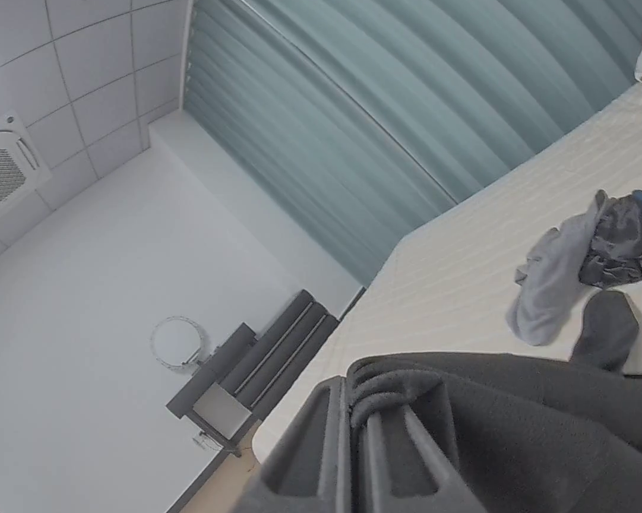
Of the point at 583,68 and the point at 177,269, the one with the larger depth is the point at 177,269.
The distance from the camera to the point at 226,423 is 2.73 m.
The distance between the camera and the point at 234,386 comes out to 2.57 m.
